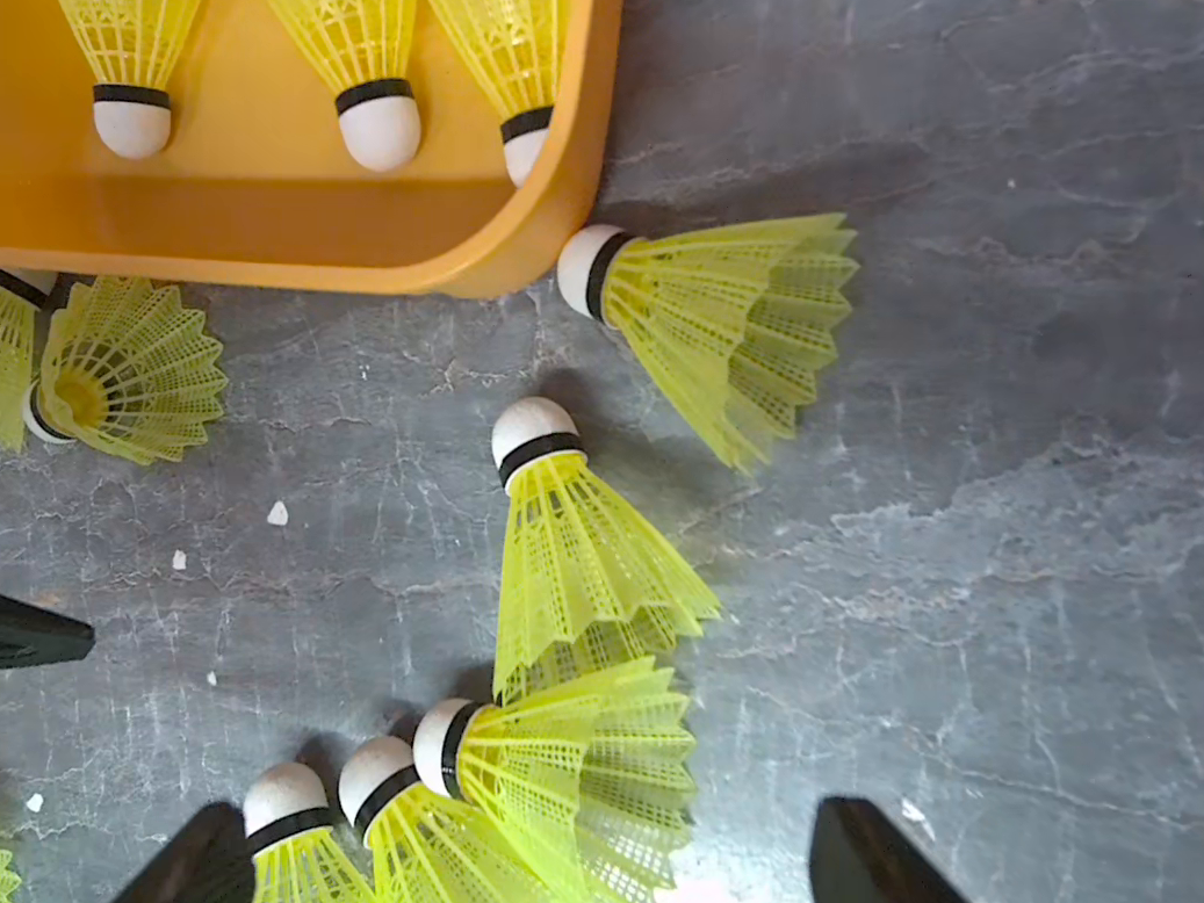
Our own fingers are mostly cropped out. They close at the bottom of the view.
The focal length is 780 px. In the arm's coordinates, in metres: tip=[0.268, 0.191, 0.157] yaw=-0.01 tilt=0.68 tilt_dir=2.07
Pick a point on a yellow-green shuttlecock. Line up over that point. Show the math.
Yellow-green shuttlecock: at (723, 302)
Where the gripper would land: (715, 653)
Offset right in the image ≈ 0.011 m
Offset up in the image ≈ 0.085 m
Image right, in the arm's axes = (cos(yaw), sin(yaw)) = (cos(-0.01), sin(-0.01)) = (1.000, -0.010)
Image up, in the arm's axes = (-sin(yaw), cos(yaw)) = (0.010, 1.000)
Move = offset right × image right + offset up × image up = 0.011 × (1.000, -0.010) + 0.085 × (0.010, 1.000) = (0.012, 0.085) m
Goal = tip + move = (0.268, 0.191) + (0.012, 0.085) = (0.280, 0.276) m
Distance to move = √(0.012² + 0.085²) = 0.086 m
Lined up already (within 0.02 m)? 0.086 ≥ 0.02, so no
